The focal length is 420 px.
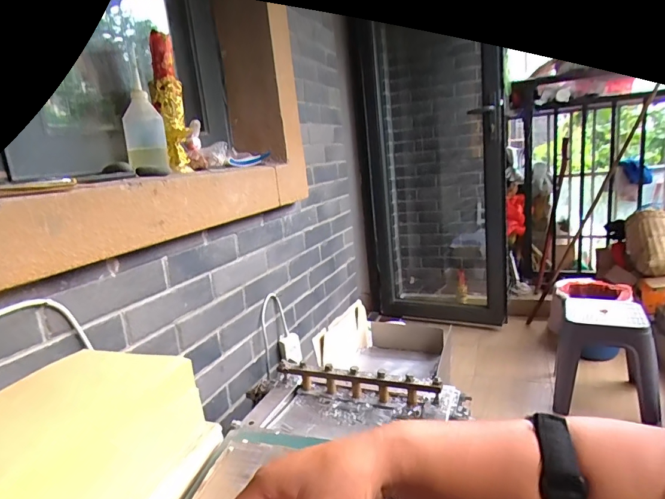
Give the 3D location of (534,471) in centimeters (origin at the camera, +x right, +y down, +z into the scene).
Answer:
(13.9, 15.2, 28.9)

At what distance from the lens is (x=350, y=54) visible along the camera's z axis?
2465 millimetres

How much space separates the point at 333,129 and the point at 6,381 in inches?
53.61

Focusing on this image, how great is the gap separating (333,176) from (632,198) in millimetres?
1785

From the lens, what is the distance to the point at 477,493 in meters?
0.291

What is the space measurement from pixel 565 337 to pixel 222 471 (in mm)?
1357

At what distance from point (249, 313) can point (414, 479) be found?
33.15 inches

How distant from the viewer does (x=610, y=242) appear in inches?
87.76

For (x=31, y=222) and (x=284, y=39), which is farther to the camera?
(x=284, y=39)

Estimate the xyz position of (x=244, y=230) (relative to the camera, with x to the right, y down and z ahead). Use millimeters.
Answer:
(-220, -49, 1059)

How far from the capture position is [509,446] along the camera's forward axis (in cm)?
29.8

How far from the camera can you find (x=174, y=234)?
766 mm

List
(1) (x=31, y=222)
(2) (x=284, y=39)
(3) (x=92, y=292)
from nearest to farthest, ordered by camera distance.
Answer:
1. (1) (x=31, y=222)
2. (3) (x=92, y=292)
3. (2) (x=284, y=39)

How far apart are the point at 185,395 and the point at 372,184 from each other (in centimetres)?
235.9

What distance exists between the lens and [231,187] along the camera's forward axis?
3.049 feet

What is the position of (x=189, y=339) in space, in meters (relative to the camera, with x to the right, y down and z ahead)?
(-0.294, 0.185, 0.864)

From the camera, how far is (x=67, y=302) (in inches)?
24.14

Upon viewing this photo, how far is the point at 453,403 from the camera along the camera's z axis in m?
0.688

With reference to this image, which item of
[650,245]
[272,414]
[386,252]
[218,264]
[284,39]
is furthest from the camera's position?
[386,252]

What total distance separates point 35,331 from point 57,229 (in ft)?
0.482

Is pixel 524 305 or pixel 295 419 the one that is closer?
pixel 295 419

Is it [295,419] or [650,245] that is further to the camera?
[650,245]

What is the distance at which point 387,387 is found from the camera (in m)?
0.731
